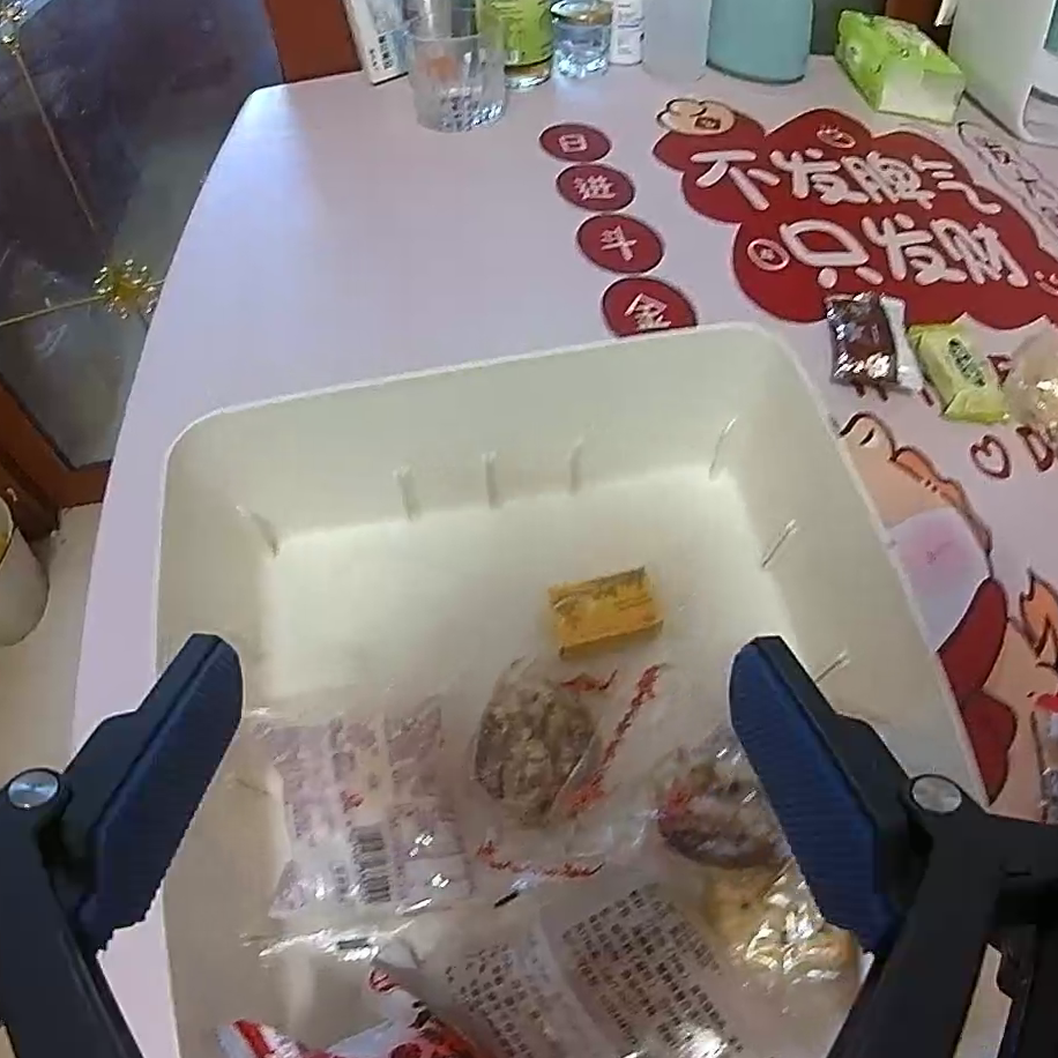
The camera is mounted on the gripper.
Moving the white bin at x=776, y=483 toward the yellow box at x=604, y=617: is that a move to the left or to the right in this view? left
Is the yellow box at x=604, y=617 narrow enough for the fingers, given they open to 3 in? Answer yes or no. Yes.
